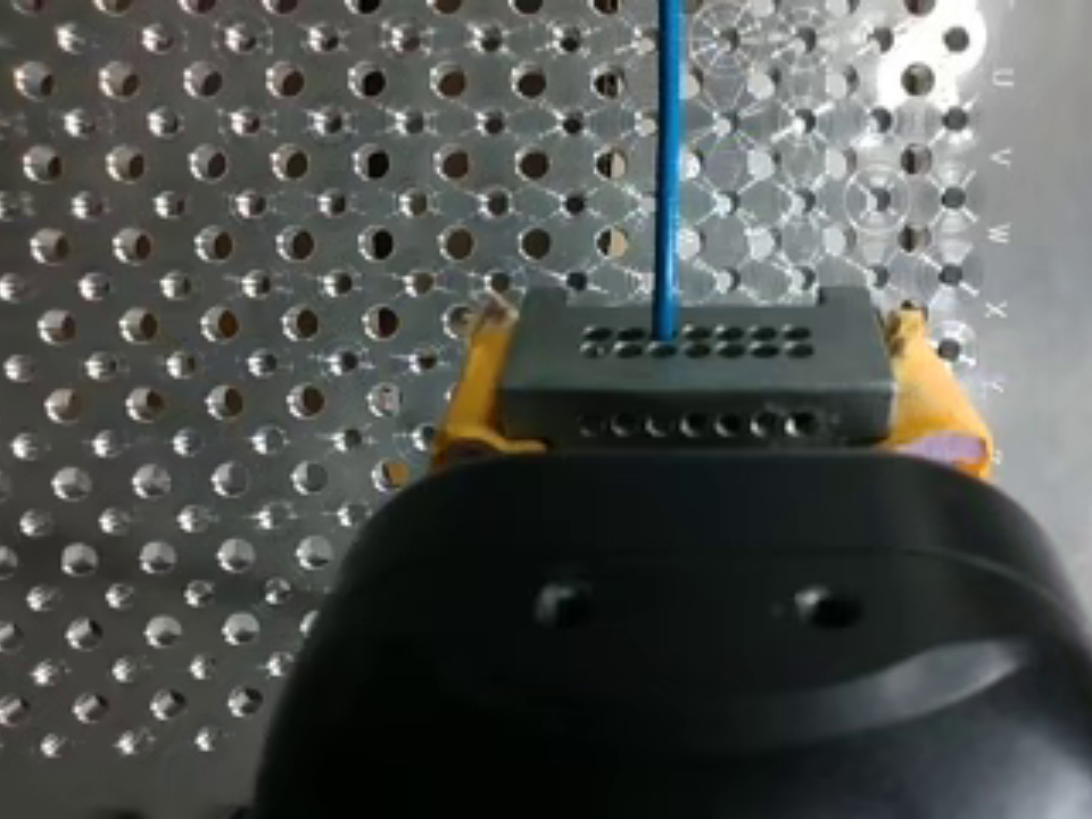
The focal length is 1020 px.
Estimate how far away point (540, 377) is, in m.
0.11
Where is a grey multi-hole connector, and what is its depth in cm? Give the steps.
Pixel: (769, 377)
Edge pixels: (506, 366), (888, 366)
Size in the image = 888 - 506 = 382 px
Actual size ≈ 4.2 cm
Depth = focal length * actual size / size in the image = 1020 * 4.2 / 382 = 11.2 cm
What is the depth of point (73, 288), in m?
0.26
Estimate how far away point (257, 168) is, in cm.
25.7
